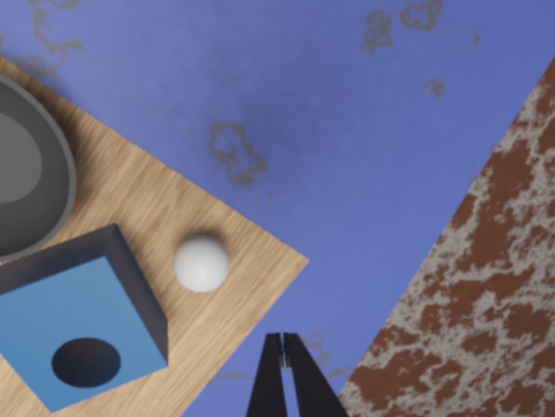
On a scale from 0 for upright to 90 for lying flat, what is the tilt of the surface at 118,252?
about 0°
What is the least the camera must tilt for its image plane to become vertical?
about 64°
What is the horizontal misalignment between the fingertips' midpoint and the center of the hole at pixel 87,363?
about 4.9 inches
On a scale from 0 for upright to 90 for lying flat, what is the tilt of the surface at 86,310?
about 90°
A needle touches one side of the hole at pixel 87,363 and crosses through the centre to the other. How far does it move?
about 1.6 inches
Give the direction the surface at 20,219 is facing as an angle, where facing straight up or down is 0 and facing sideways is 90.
about 47°
